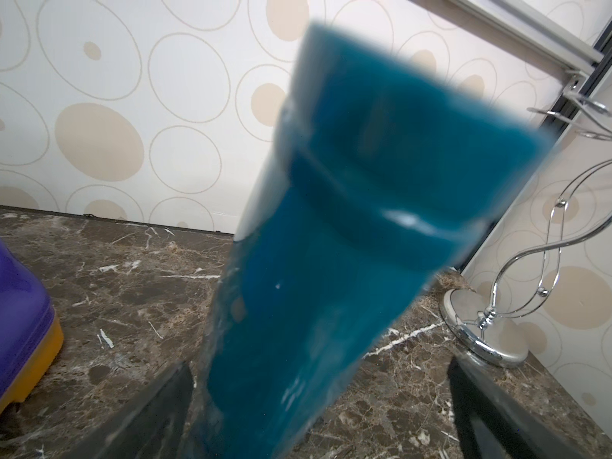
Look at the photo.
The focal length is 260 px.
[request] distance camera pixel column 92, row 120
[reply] ~37.2 cm
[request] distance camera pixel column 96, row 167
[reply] ~40.3 cm
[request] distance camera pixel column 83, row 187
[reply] ~41.4 cm
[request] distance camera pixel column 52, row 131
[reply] ~37.0 cm
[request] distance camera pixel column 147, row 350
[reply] ~27.2 cm
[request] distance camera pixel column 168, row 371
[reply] ~8.9 cm
